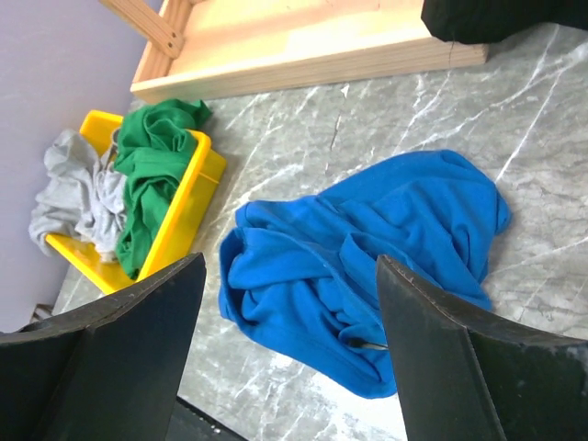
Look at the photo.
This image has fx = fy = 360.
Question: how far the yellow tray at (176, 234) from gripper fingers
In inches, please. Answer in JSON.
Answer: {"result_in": 14.3}

